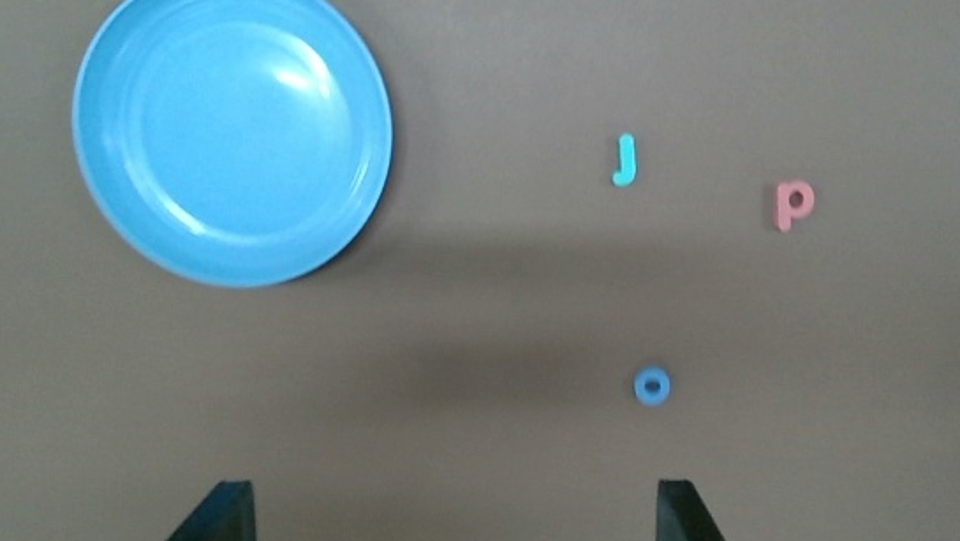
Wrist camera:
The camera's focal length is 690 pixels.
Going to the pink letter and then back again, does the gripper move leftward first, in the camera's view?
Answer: no
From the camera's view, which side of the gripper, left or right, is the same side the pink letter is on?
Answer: right
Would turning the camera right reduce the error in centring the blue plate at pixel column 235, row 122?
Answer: no
